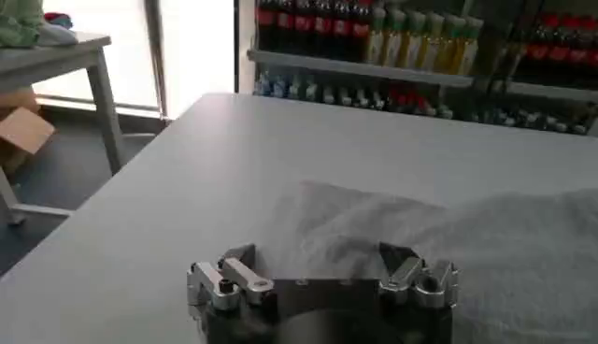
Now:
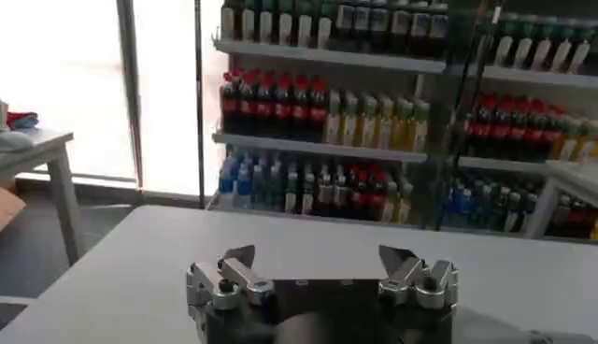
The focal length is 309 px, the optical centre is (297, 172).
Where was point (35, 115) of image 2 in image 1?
[67, 17]
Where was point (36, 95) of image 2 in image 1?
hidden
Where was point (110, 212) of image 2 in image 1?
[133, 141]
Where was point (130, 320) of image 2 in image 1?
[241, 172]
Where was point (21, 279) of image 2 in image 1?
[62, 196]
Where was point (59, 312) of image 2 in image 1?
[169, 162]
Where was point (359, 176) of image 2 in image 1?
[397, 101]
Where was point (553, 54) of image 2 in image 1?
out of view
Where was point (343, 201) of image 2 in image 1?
hidden
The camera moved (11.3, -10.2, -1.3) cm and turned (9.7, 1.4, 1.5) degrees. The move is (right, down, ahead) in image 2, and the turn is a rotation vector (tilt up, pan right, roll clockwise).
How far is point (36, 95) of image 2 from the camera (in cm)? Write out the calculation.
In image 1: hidden, so can't triangulate
Estimated depth ≈ 190.1 cm
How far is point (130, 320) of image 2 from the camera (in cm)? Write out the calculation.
In image 1: (241, 172)
Lens distortion: small
Corrected for the turn = (241, 172) rotated by (-9.7, -1.4, -1.5) degrees = (233, 227)
Disparity in x = 233 - 130 = 103 px
Pixels from centre = 233 - 297 = -64 px
Depth = (focal length · move right - pixels from centre · move ahead) / disparity = (309 · 11.3 - (-64) · (-1.3)) / 103 = (3491.7 - 83.2) / 103 = 3408.5 / 103 = 33.1 cm
